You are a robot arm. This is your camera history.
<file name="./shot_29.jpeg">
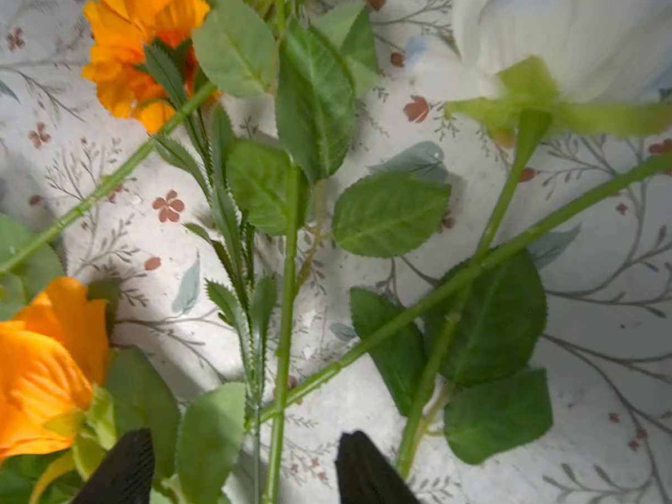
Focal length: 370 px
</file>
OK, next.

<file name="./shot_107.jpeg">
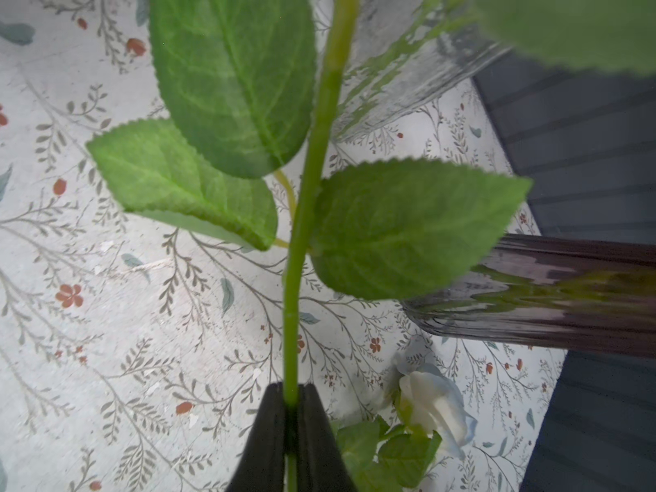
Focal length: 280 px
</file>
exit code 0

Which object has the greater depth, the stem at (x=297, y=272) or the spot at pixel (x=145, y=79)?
spot at pixel (x=145, y=79)
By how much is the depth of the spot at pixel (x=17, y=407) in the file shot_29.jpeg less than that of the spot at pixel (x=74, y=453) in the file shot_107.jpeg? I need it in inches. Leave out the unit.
1.1
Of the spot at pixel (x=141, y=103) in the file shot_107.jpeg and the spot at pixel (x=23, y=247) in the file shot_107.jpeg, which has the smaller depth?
spot at pixel (x=23, y=247) in the file shot_107.jpeg
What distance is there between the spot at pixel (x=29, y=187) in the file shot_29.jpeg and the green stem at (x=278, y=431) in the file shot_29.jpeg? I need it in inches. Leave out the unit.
7.4
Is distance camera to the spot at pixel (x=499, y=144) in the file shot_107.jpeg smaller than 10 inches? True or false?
False.
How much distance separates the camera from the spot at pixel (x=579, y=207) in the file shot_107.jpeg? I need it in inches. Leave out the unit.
18.2
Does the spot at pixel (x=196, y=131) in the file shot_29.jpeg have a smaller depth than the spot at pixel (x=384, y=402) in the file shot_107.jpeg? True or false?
True.
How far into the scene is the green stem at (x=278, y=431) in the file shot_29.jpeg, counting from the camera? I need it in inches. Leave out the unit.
6.5
